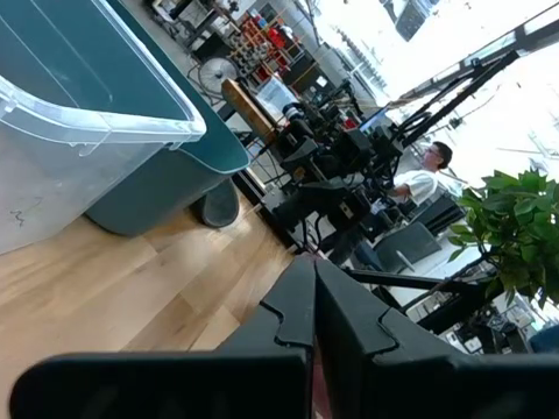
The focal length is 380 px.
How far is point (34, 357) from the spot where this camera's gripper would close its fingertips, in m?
0.207

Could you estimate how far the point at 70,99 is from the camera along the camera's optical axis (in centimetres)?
30.1

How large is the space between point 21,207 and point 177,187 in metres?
0.140

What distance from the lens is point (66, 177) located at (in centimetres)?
22.0

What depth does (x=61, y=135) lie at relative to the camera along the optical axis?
14.8 cm

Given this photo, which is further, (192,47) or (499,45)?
(192,47)

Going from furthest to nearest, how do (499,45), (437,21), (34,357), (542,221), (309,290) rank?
1. (437,21)
2. (499,45)
3. (542,221)
4. (34,357)
5. (309,290)

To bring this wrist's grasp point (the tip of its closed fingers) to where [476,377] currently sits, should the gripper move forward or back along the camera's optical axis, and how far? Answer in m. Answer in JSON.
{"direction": "back", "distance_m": 0.074}

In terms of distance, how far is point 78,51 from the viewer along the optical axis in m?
0.295

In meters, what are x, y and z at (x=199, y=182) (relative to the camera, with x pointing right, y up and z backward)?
(-0.073, 0.025, -0.350)

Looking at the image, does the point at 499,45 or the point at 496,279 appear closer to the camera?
the point at 496,279

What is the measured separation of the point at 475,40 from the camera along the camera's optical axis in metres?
3.853

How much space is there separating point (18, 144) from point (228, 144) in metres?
0.316

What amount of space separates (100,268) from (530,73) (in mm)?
4627

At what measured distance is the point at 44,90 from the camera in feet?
0.985

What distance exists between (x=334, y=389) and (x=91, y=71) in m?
0.306

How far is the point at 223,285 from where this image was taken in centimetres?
44.0

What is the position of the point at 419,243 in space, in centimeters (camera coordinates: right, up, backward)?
(124.5, -30.5, -330.8)

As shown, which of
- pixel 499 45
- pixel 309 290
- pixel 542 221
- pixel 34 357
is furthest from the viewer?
pixel 499 45

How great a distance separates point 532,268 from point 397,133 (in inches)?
12.11

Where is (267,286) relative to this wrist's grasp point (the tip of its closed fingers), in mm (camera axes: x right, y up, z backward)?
(-30, -90, -424)

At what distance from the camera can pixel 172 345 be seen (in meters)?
0.317

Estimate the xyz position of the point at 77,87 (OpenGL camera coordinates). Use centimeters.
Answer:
(-15.9, 9.6, -29.8)

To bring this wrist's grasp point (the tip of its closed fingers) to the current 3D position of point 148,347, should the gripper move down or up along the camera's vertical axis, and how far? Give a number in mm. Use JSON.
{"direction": "down", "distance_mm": 88}

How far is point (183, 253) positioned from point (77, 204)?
0.161m

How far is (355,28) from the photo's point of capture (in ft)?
14.914
